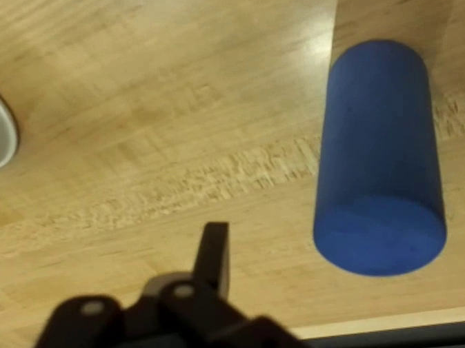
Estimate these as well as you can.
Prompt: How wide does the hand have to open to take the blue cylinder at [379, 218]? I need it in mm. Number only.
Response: 34

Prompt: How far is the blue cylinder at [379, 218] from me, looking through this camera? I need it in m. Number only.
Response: 0.133

